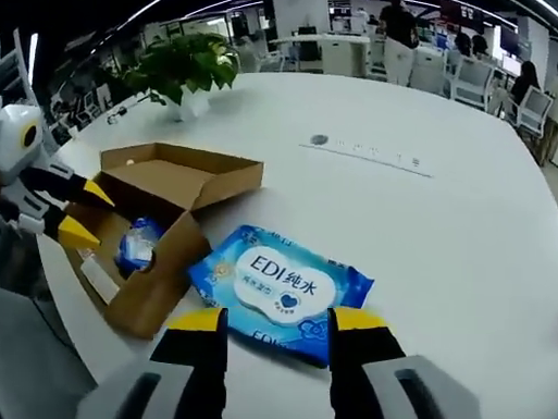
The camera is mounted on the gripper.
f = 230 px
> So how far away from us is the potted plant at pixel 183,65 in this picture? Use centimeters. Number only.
51
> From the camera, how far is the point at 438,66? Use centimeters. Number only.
175
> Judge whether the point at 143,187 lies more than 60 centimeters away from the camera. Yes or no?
no
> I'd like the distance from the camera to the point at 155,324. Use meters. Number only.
0.22
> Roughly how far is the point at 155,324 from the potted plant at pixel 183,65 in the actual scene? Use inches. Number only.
25
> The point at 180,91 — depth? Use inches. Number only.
20
